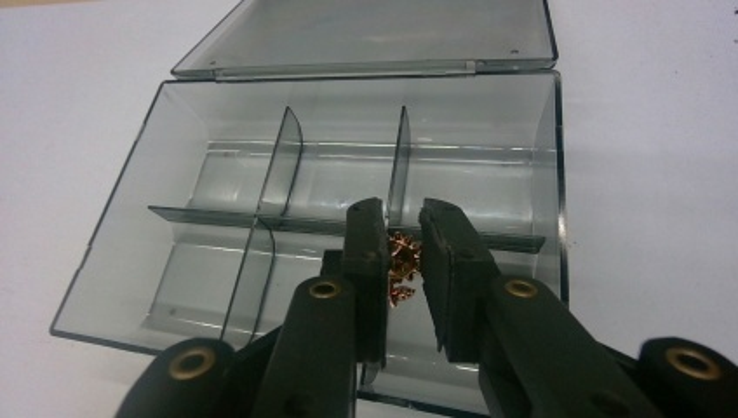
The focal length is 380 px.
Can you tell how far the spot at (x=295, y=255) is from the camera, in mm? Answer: Roughly 182mm from the viewpoint.
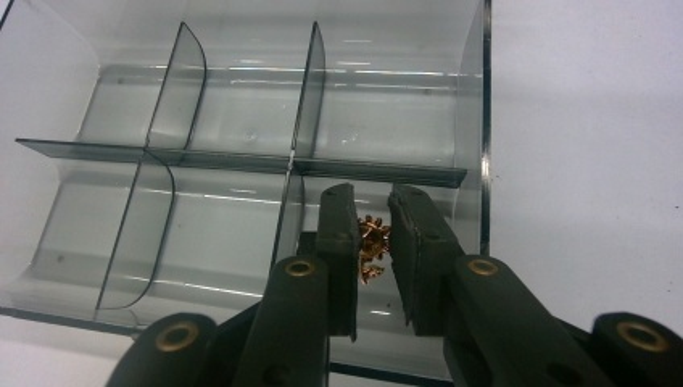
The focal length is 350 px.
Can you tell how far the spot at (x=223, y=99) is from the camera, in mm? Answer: Roughly 165mm from the viewpoint.
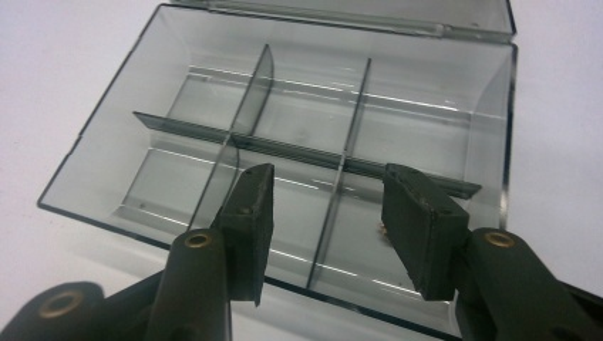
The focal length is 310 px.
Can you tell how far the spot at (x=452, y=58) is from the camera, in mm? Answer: Roughly 154mm from the viewpoint.
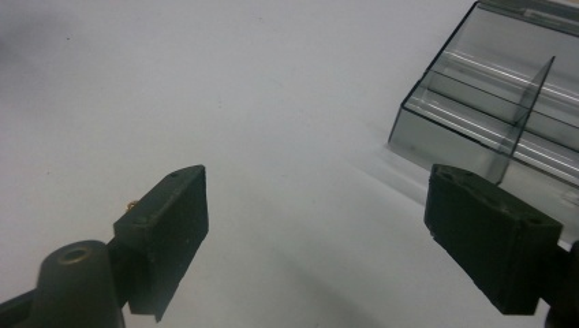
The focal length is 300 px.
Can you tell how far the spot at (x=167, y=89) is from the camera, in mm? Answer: Roughly 234mm from the viewpoint.
